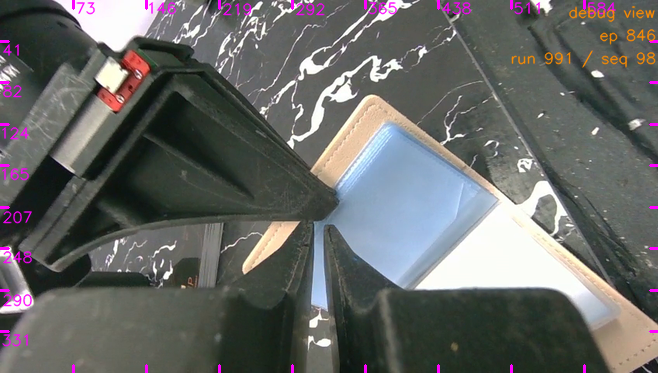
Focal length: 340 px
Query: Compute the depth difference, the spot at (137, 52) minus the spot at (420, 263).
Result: -6.7 cm
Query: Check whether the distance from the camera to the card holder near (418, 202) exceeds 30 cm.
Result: No
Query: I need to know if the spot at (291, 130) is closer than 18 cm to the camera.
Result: No
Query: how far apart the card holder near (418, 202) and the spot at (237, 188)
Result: 9.1 cm
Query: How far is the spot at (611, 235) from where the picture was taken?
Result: 13.4 cm
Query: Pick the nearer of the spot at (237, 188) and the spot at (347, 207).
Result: The spot at (237, 188)
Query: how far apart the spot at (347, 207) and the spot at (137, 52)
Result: 10.6 cm
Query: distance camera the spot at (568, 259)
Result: 14.0 cm
